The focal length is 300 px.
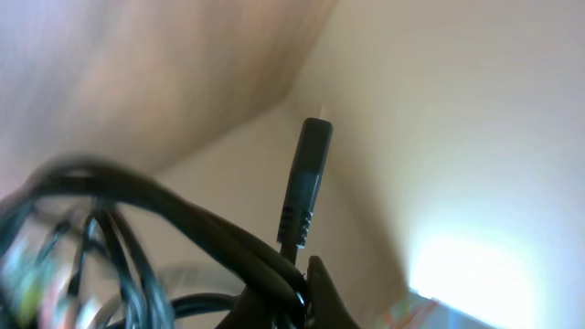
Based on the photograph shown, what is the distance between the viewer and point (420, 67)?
0.415m

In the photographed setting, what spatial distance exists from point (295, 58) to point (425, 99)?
0.295m

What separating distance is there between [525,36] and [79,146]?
54.8 cm

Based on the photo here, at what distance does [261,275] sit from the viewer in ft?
0.248

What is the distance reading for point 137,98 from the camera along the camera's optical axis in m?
0.385

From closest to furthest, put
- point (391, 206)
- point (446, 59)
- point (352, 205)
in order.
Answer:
point (446, 59) → point (391, 206) → point (352, 205)

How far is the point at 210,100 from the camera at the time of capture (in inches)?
21.70

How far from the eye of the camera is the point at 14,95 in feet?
0.839

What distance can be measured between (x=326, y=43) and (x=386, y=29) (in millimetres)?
169

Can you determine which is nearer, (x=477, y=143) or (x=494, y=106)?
(x=494, y=106)

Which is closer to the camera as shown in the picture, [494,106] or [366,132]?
[494,106]

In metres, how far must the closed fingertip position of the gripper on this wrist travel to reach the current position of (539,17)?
0.332

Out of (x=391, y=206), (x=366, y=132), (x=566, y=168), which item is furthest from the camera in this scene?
(x=391, y=206)

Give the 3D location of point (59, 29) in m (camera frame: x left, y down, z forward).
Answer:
(0.178, -0.104, 0.224)

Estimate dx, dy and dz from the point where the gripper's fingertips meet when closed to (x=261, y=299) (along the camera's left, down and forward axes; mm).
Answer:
(6, -3, -28)

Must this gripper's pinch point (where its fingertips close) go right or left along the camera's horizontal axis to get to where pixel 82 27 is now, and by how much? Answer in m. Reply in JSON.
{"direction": "left", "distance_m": 0.168}

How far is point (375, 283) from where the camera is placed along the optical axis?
0.990 m

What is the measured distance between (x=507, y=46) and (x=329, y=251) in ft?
2.587

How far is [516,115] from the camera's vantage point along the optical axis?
33.7 centimetres

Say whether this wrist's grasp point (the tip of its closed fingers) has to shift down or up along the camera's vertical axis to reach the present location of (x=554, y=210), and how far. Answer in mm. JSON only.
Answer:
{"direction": "down", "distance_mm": 22}

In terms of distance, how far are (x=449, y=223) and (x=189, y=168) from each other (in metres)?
0.715

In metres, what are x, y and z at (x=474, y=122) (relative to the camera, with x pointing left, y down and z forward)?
(-0.241, -0.058, 0.390)

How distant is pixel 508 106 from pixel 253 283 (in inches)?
15.12

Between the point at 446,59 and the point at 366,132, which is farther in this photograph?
the point at 366,132

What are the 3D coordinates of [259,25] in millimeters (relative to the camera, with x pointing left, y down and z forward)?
(47, -191, 402)

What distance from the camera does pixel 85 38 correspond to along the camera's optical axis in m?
0.246

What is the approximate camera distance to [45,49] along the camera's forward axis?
232mm
